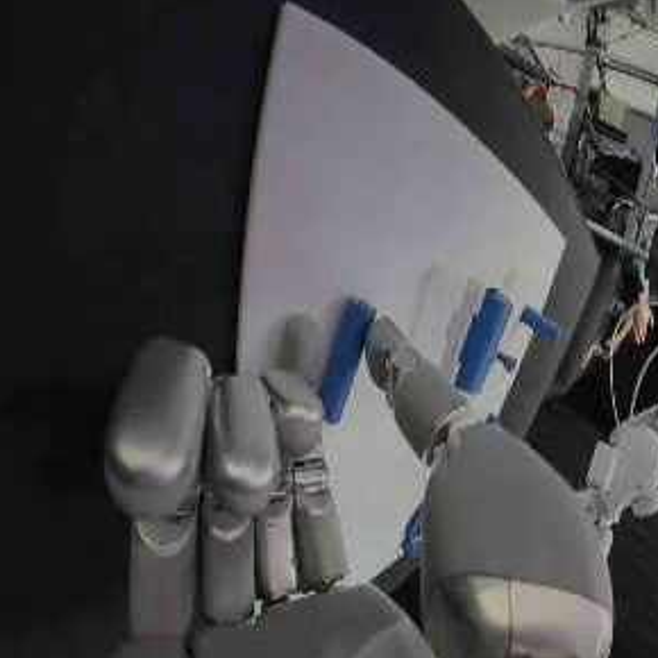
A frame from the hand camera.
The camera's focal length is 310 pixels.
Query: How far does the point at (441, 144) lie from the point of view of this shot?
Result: It's 150 millimeters away.
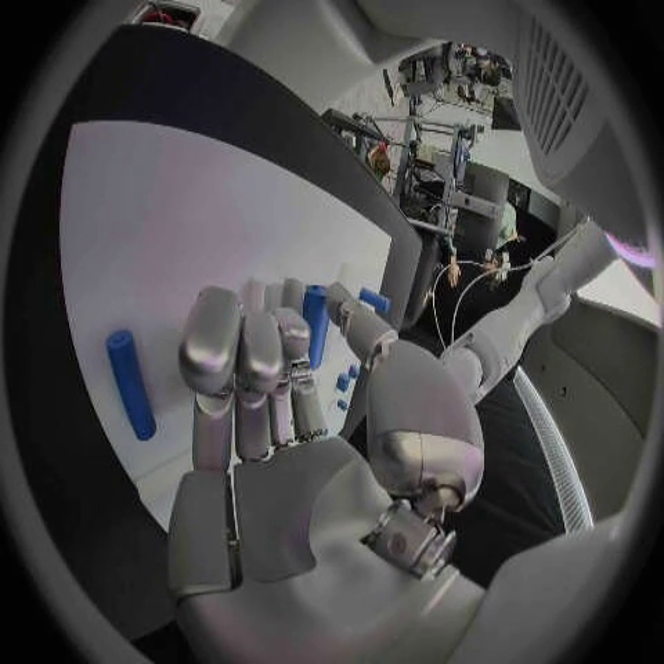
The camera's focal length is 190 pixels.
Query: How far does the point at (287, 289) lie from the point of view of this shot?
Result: It's 155 millimeters away.
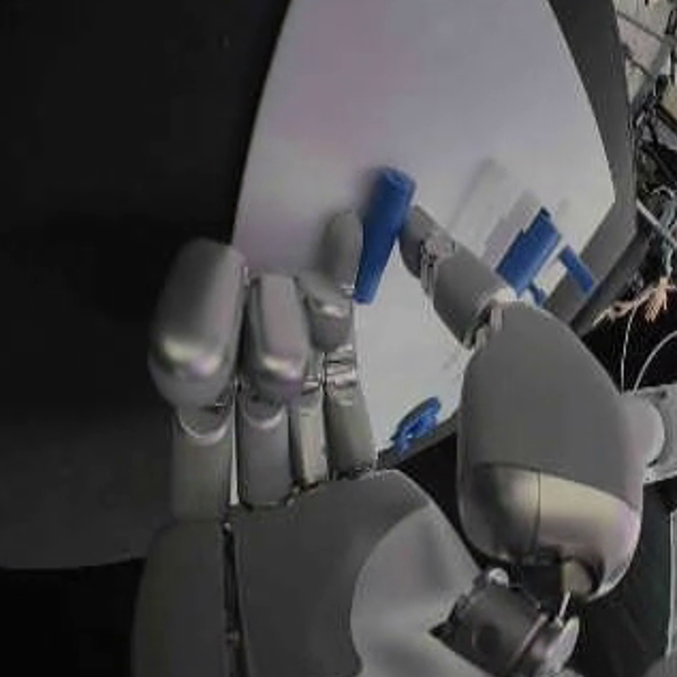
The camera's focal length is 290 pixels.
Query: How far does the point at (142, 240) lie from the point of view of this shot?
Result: It's 94 millimeters away.
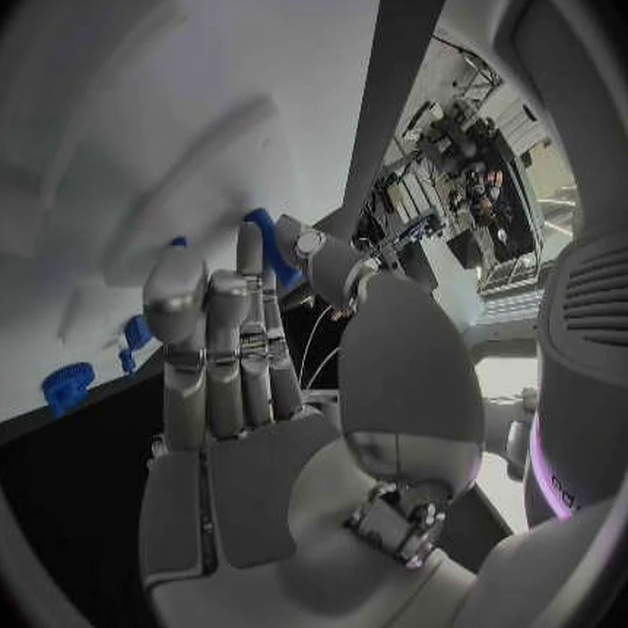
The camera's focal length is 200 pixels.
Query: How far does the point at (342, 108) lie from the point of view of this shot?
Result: It's 86 millimeters away.
